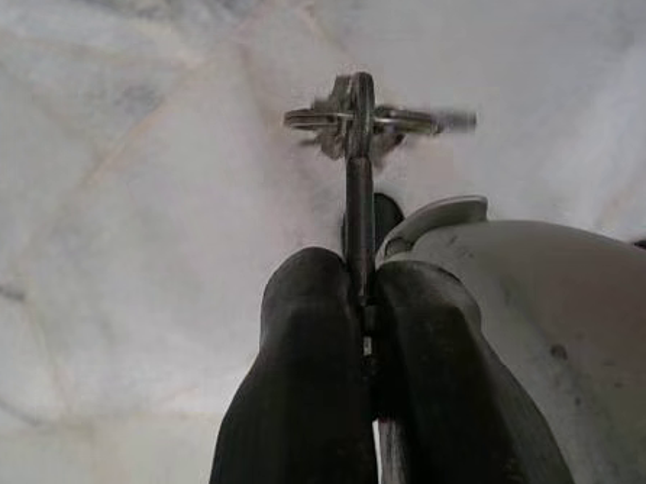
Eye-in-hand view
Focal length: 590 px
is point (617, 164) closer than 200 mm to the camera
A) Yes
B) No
B) No

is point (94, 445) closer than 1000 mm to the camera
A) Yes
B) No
A) Yes

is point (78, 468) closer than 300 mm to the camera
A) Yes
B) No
B) No

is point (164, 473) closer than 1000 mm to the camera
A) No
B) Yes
B) Yes

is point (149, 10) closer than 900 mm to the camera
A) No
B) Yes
B) Yes

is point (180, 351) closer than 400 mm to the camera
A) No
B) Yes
A) No

